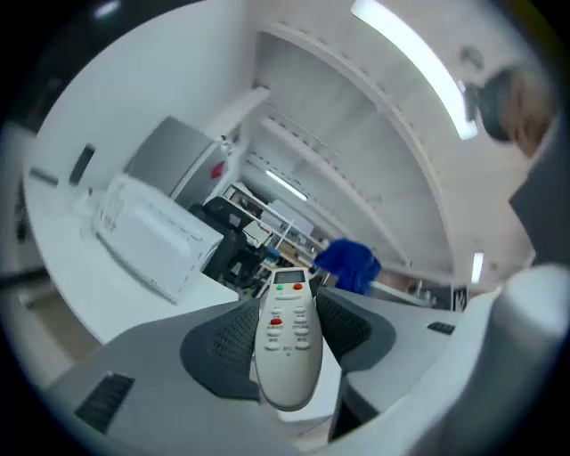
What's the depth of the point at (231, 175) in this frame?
10.4 feet

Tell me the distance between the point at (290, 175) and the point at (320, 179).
3.1 feet

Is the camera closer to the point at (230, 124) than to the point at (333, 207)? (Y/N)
Y

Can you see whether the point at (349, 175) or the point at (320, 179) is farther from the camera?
the point at (320, 179)

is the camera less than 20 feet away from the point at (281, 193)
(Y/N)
Y

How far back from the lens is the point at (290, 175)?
11.6 feet

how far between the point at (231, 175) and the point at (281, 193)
5.3 feet

